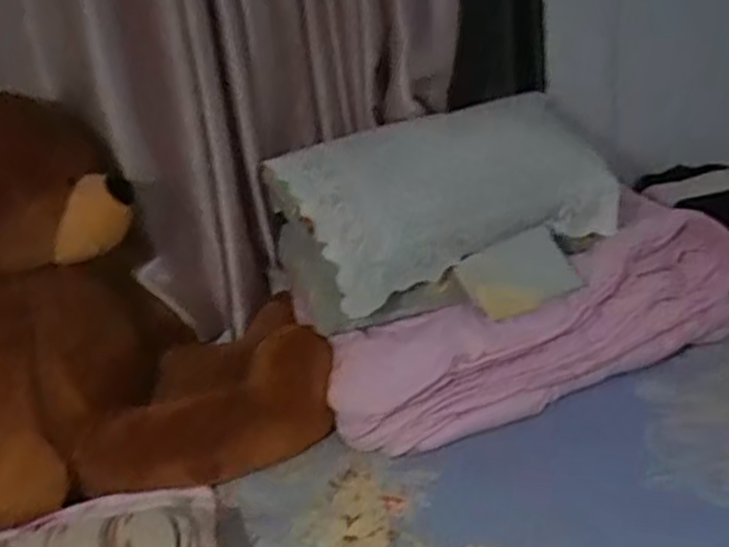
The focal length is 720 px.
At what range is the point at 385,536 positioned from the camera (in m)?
1.101

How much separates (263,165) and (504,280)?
0.532 m

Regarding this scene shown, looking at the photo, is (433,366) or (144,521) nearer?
(144,521)

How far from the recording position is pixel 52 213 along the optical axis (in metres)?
1.210

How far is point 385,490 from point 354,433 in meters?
0.125

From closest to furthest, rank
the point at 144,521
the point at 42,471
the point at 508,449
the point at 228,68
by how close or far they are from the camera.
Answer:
the point at 144,521 < the point at 42,471 < the point at 508,449 < the point at 228,68

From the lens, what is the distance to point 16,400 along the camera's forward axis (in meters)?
1.102

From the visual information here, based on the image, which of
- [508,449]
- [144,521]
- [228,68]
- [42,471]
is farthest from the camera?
[228,68]

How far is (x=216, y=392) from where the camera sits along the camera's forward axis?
1266 millimetres

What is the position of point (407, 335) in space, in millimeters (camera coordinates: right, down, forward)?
(78, 112, 1303)

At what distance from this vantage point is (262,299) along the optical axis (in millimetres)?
1606

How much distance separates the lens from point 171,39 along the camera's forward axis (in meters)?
1.345

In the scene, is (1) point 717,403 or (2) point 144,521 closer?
(2) point 144,521

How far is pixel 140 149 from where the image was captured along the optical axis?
143.4 centimetres

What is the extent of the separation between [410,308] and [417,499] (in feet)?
1.121

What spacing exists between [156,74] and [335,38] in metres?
0.358

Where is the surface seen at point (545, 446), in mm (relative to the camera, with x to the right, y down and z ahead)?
(315, 302, 1252)

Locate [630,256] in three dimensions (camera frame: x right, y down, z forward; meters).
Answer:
(0.495, -0.031, 1.334)

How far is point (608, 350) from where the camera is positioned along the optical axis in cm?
133.9

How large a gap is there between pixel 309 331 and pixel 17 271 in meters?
0.521

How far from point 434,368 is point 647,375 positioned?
0.423 meters

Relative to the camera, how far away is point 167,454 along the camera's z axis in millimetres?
1249
